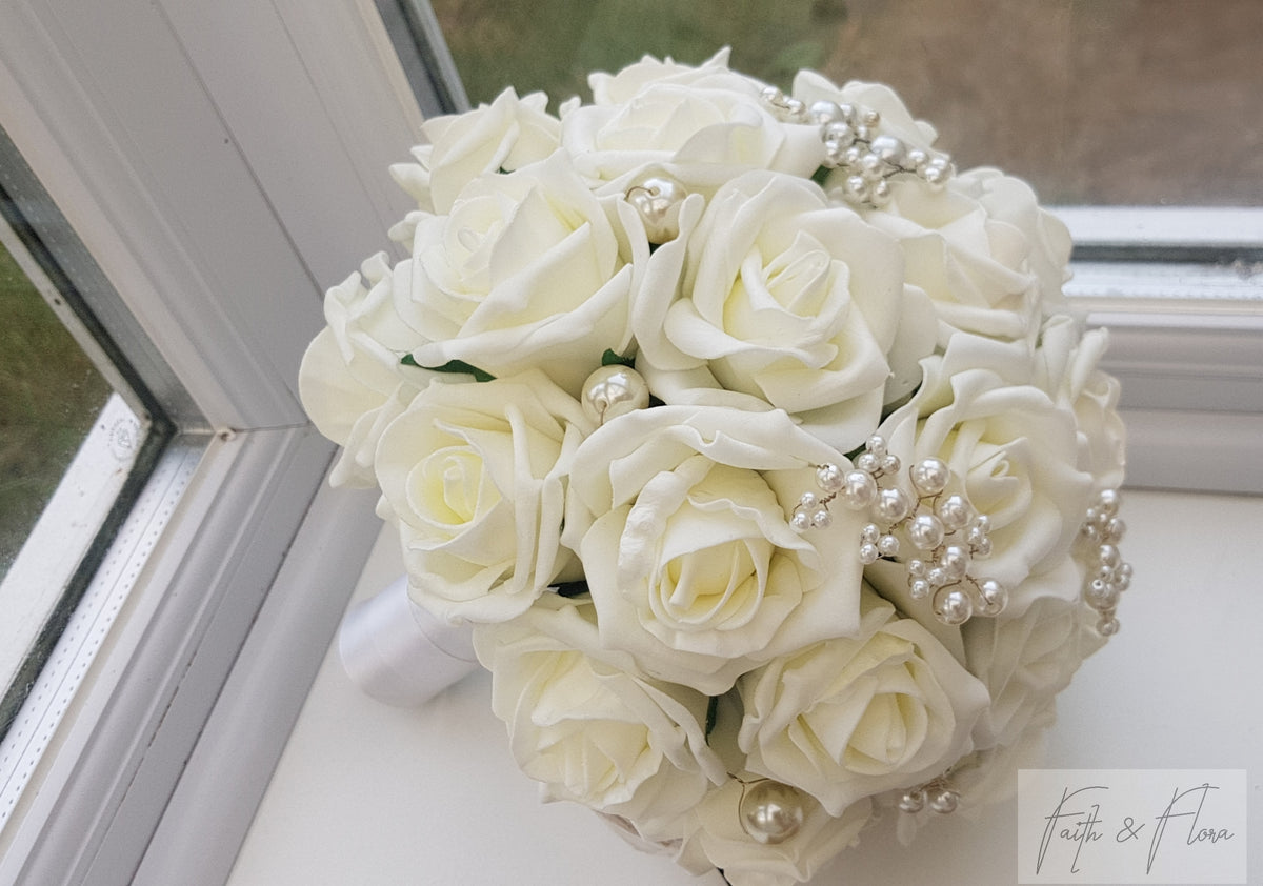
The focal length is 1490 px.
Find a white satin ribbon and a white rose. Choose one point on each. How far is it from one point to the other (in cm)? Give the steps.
White satin ribbon: at (403, 647), depth ≈ 50.0 cm
White rose: at (708, 540), depth ≈ 33.0 cm
Gap across the image ≈ 10.5 cm
Depth gap = 50.0 - 33.0 = 17.0 cm
Distance = √(gap across the image² + depth gap²) = √(10.5² + 17.0²) = 20.0 cm
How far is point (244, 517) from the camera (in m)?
0.551
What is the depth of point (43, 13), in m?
0.466
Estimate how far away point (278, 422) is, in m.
0.581
